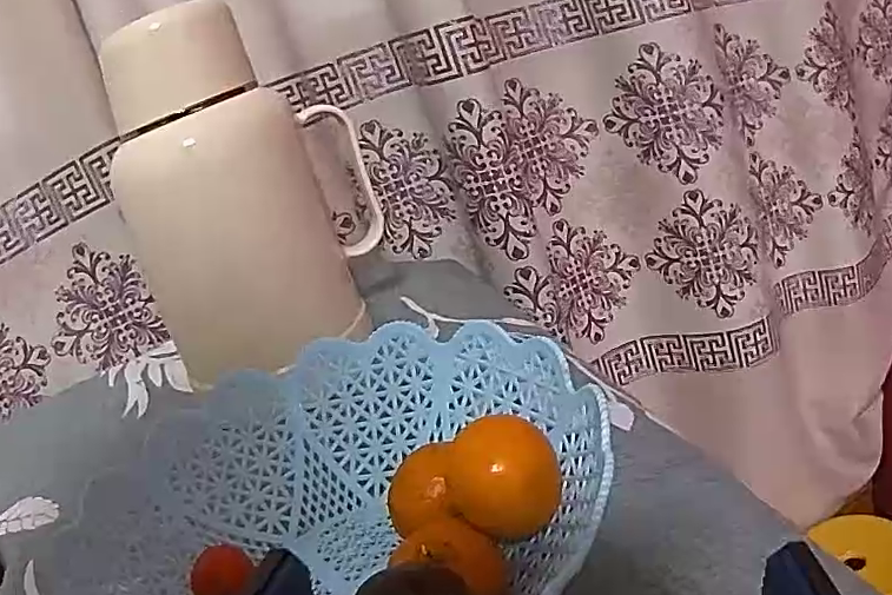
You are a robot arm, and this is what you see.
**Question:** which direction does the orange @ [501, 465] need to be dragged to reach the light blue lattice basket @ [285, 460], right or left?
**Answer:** left

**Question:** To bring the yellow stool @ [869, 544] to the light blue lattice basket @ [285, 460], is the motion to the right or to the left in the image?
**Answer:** left

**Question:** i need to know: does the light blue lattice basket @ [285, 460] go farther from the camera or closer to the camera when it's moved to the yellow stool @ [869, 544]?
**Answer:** farther

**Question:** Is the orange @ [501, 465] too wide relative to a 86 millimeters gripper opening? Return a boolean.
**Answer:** False

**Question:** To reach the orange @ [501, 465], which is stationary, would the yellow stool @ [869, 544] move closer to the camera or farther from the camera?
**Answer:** closer

